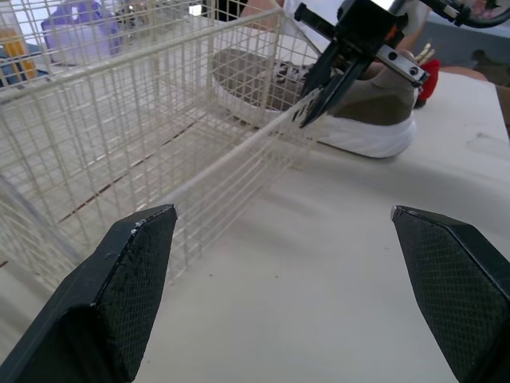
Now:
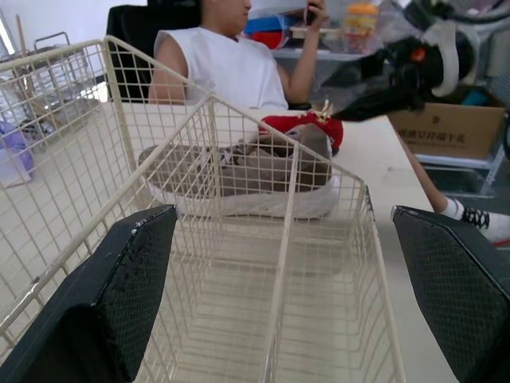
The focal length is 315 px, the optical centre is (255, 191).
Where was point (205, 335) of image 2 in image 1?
[232, 228]
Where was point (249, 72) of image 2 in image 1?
hidden
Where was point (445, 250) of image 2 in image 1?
on the gripper
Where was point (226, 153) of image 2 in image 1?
[300, 69]
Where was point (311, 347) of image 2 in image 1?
[336, 269]
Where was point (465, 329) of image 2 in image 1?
on the gripper
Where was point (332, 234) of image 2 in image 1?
[392, 178]
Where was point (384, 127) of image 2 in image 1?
[487, 94]
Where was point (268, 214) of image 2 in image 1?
[327, 141]
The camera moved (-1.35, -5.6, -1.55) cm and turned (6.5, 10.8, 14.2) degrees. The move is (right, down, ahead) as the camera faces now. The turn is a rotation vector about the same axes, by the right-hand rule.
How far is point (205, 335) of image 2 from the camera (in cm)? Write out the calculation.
In image 1: (232, 228)
Lens distortion: small
Corrected for the turn = (232, 228) rotated by (-6.5, -10.8, -14.2) degrees = (185, 279)
Parallax in y = 279 - 335 = -56 px
Pixels from centre = 279 - 191 = 88 px
Depth = (focal length * move down - pixels from centre * move ahead) / parallax = (315 * (-5.6) - 88 * (-1.55)) / (-56) = (-1764 - (-136.4)) / (-56) = -1627.6 / (-56) = 29.1 cm
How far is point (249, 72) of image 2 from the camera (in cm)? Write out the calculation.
In image 1: hidden, so can't triangulate
Depth by eye: about 114.3 cm
